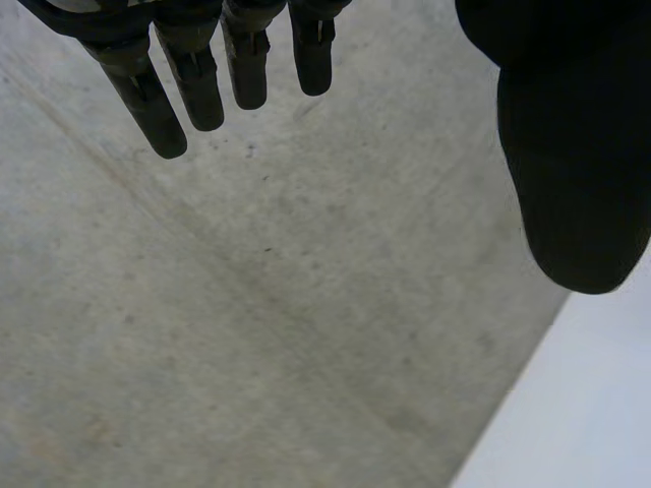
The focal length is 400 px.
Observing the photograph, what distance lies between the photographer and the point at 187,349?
55.6cm

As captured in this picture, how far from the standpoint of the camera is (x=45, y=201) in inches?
23.09

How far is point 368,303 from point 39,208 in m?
0.511

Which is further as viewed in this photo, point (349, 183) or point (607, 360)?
point (349, 183)

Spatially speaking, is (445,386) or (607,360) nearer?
(607,360)

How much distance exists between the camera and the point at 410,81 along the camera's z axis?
78.5cm

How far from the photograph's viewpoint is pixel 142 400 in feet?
1.725

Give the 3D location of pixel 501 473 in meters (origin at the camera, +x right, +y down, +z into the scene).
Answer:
(0.216, 0.278, 0.487)

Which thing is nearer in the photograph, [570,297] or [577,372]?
[577,372]

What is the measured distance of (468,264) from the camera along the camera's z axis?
67.8 centimetres

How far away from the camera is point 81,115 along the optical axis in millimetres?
640

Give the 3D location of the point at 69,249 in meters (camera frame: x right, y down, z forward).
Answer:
(-0.370, 0.003, 0.571)

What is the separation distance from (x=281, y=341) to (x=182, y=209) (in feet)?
0.832

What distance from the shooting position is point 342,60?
773mm

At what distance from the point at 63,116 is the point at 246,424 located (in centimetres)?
55.7

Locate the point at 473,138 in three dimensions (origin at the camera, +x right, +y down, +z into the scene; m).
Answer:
(0.283, -0.210, 0.767)

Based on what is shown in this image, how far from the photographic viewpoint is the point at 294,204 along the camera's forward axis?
656mm

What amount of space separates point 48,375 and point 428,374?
526mm

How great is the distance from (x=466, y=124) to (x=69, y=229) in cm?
71.1

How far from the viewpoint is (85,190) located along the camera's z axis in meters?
0.602

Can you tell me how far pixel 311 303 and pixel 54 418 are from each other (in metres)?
0.365
